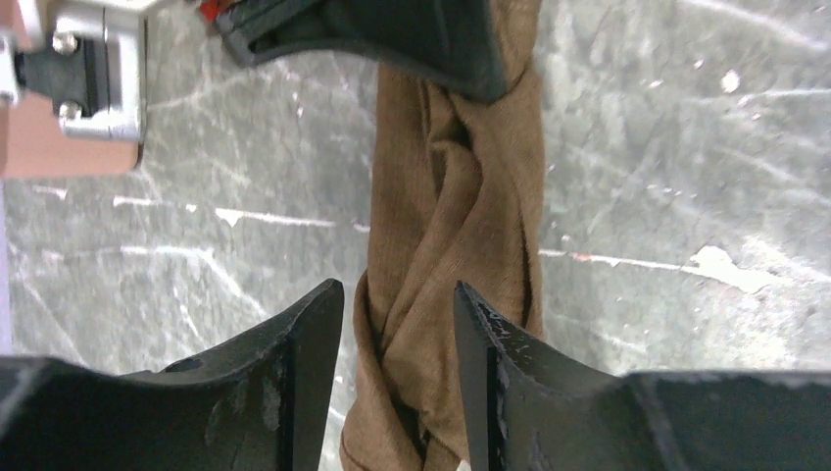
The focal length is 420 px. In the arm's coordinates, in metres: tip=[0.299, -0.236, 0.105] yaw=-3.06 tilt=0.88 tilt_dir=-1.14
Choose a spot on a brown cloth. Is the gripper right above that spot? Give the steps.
Brown cloth: pixel (460, 159)
Where the gripper would land: (452, 265)
Gap right in the image: about 0.006 m
Gap up in the image: about 0.050 m
Image right, in the arm's axes = (cos(yaw), sin(yaw)) = (cos(-3.06), sin(-3.06)) = (-0.997, -0.082)
Image up, in the arm's axes = (-sin(yaw), cos(yaw)) = (0.082, -0.997)
Move = gap right * image right + gap up * image up = 0.006 * (-0.997, -0.082) + 0.050 * (0.082, -0.997) = (-0.002, -0.050) m
New position = tip + move = (0.299, -0.236) + (-0.002, -0.050) = (0.297, -0.286) m
Length of the move = sqrt((-0.002)^2 + (-0.050)^2) = 0.050 m
Lined up (within 0.02 m)? 0.050 >= 0.02, so no
